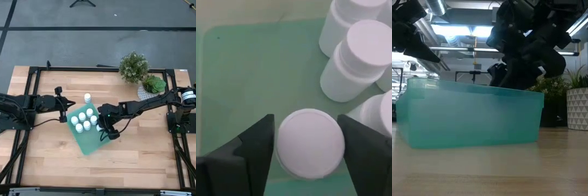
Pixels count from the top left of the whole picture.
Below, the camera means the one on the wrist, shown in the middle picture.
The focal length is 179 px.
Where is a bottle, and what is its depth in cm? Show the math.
Location: (311, 142)
Edge pixels: (305, 178), (315, 109)
Apparent span = √((315 - 305)² + (178 - 109)²) = 70 px
True span ≈ 3.5 cm
Depth = focal length × true span / apparent span = 179 × 3.5 / 70 = 8.9 cm
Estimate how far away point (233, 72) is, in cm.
18.0
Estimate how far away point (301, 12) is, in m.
0.199
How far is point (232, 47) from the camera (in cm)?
19.0
